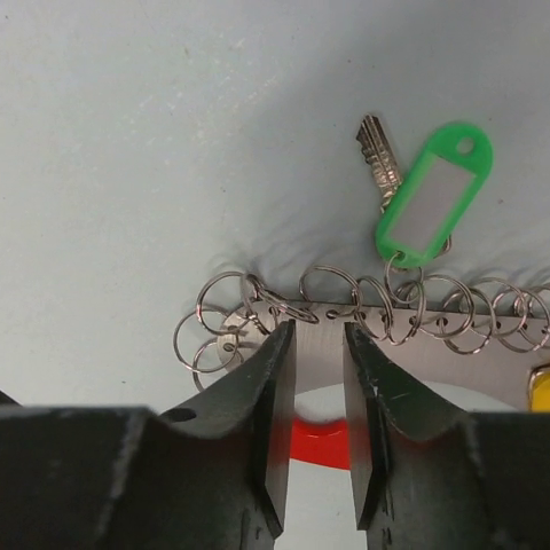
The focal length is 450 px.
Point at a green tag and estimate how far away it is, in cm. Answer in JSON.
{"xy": [450, 171], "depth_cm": 13.8}
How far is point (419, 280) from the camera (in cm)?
15.8
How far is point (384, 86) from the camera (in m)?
0.127
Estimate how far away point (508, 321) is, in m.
0.168
